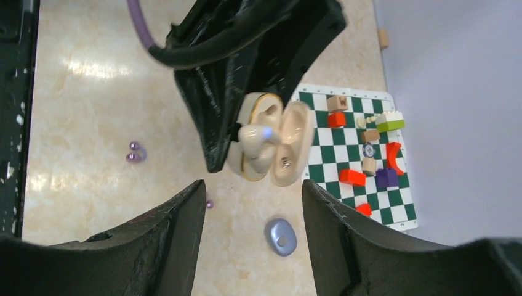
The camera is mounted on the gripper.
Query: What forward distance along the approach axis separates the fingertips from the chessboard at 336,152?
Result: 0.276 m
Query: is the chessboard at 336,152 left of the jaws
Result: no
